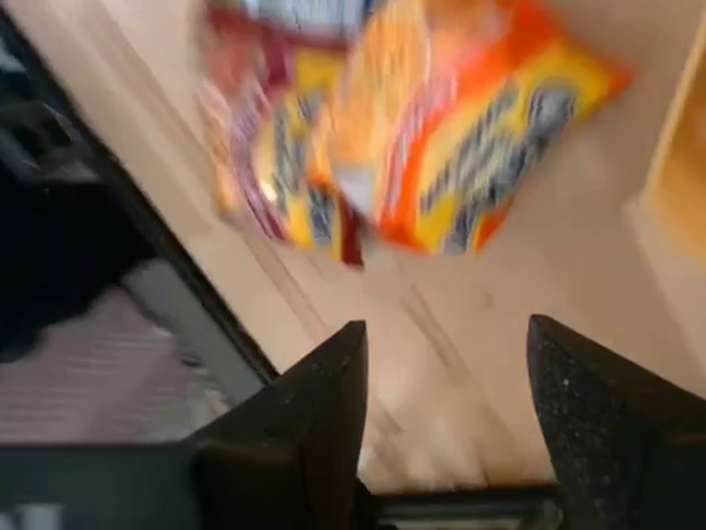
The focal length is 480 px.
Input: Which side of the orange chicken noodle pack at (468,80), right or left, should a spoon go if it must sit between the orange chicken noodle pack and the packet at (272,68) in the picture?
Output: Left
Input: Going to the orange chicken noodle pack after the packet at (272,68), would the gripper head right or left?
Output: Right
